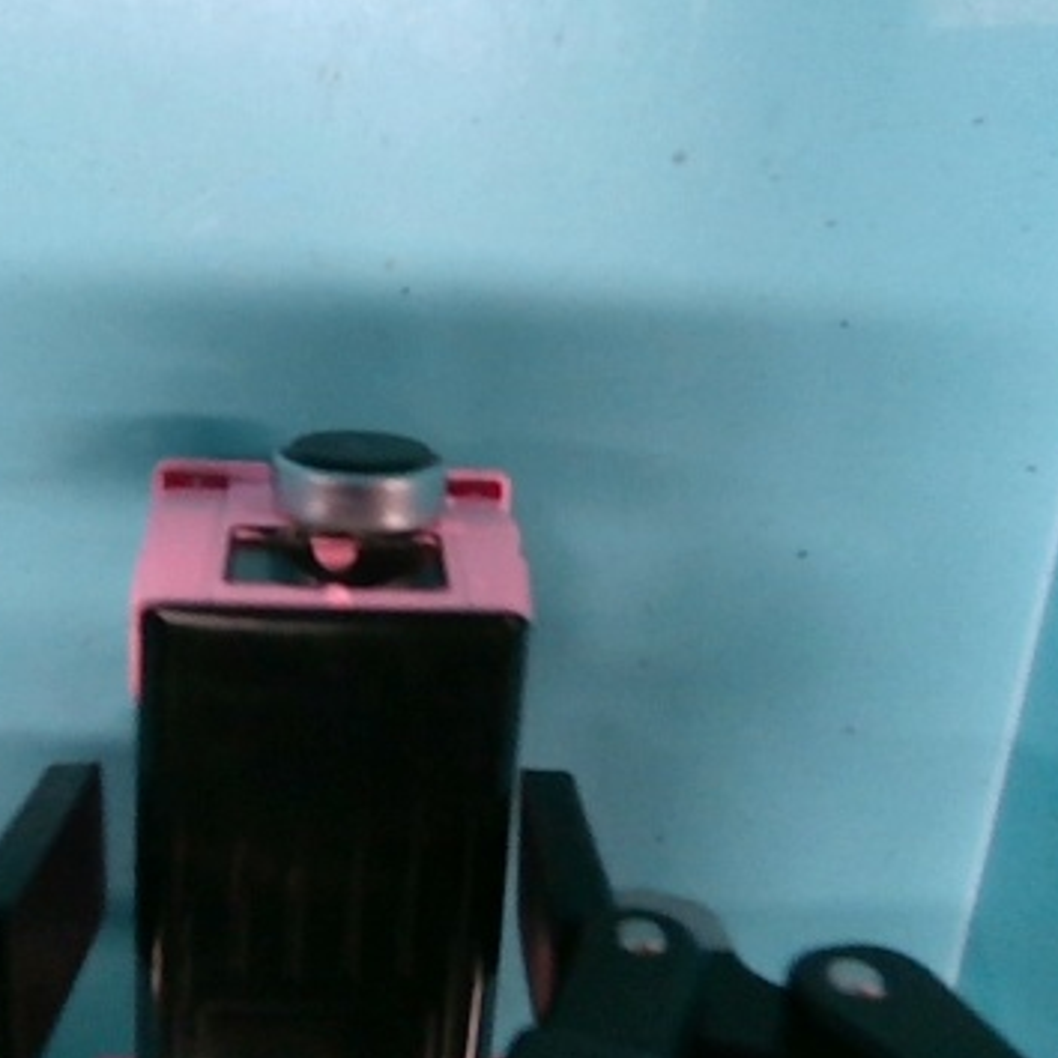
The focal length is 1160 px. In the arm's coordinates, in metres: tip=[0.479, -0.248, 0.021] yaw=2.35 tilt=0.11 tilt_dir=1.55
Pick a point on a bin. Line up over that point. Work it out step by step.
Bin: pixel (775, 121)
Where the gripper would land: (316, 832)
Gap right in the picture ~ 0.070 m
Gap up in the picture ~ 0.099 m
Picture right, in the arm's axes = (cos(yaw), sin(yaw)) = (cos(2.35), sin(2.35)) = (-0.703, 0.711)
Picture up, in the arm's axes = (-sin(yaw), cos(yaw)) = (-0.711, -0.703)
Move = gap right * picture right + gap up * picture up = 0.070 * (-0.703, 0.711) + 0.099 * (-0.711, -0.703) = (-0.120, -0.020) m
Goal = tip + move = (0.479, -0.248) + (-0.120, -0.020) = (0.359, -0.268) m
Distance to move = sqrt((-0.120)**2 + (-0.020)**2) = 0.122 m
Already lined up (within 0.02 m)? 0.122 >= 0.02, so no
